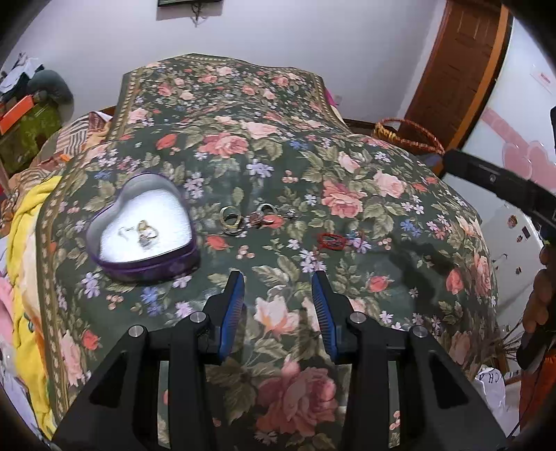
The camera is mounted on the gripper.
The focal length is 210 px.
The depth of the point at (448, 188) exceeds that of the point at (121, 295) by 5.0 inches.
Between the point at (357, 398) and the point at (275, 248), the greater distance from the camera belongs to the point at (275, 248).
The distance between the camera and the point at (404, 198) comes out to 9.0 inches.
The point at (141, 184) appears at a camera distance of 7.0 inches.
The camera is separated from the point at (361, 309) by 6.7 inches.
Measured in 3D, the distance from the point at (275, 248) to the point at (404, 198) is 6.6 inches.
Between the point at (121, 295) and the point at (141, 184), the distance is 4.2 inches.
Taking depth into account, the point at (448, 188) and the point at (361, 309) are 10.0 inches apart.
